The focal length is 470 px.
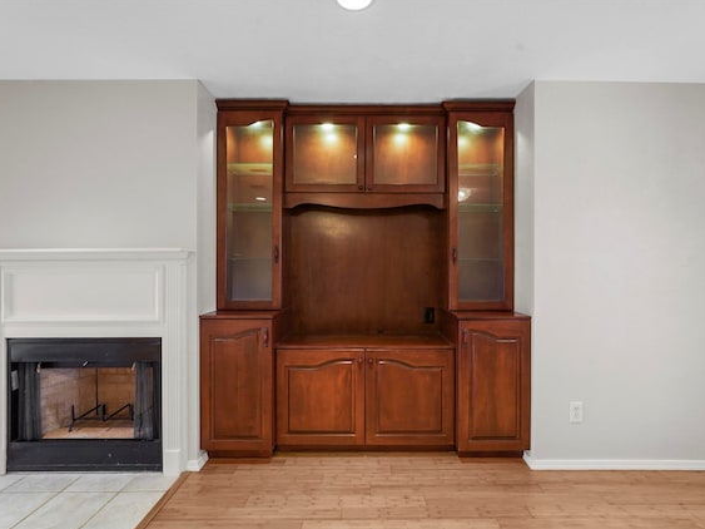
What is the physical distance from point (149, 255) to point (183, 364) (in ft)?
2.33

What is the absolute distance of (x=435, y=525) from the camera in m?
2.36

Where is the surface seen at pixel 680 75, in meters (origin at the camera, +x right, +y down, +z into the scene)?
(2.03, -1.17, 2.88)

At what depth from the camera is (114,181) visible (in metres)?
3.07

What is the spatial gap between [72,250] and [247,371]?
1.30 metres

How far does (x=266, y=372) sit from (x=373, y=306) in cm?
110

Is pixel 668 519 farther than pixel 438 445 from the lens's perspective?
No

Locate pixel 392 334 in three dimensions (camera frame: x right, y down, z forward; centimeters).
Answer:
(32, 56, 380)

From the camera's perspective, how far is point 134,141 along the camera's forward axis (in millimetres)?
3073

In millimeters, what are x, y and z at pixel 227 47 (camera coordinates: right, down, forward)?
(-676, -1176, 2593)

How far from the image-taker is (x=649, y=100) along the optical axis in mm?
2985

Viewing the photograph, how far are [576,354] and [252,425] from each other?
7.03 feet

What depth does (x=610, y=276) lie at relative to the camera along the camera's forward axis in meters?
2.98

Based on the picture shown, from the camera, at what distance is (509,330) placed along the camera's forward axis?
306 centimetres

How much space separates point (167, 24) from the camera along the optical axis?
2.37m

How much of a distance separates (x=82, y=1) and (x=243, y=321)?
1.87 m

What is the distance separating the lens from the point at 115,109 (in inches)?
121

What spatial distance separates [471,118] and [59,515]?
3.42m

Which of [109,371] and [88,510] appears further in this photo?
[109,371]

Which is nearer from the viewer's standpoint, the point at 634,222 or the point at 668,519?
the point at 668,519

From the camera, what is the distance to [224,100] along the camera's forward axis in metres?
3.33
